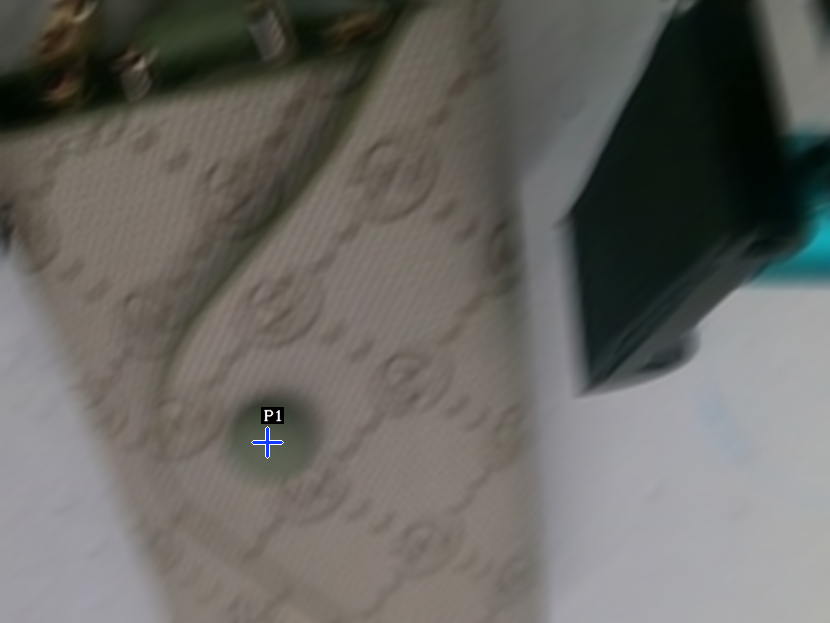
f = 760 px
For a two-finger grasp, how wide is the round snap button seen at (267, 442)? About 11 millimetres
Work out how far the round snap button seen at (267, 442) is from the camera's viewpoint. About 92 millimetres
